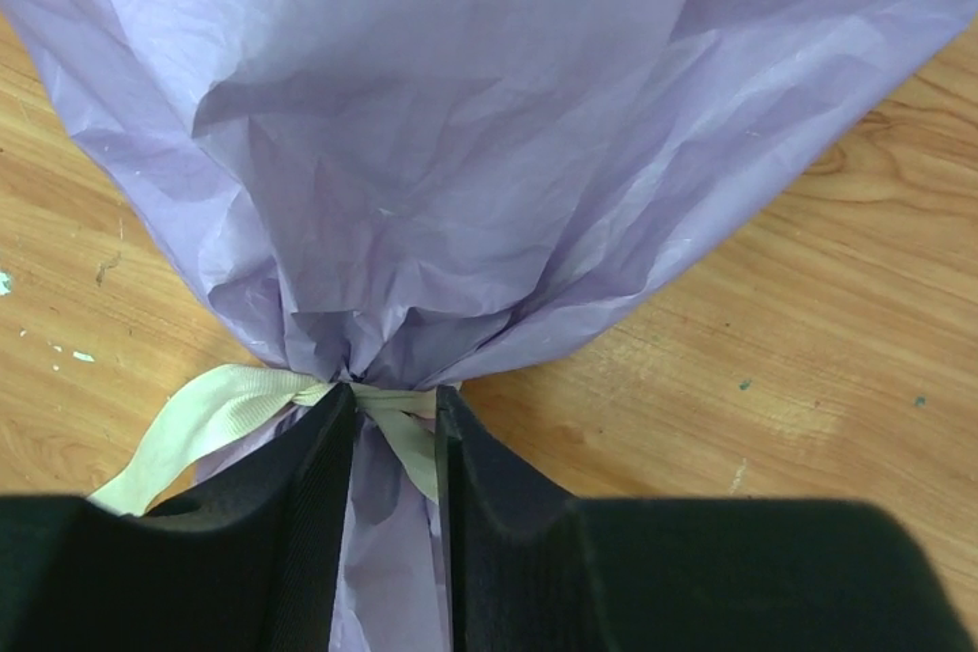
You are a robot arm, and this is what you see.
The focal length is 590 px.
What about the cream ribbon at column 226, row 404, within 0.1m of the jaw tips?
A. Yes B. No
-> A.
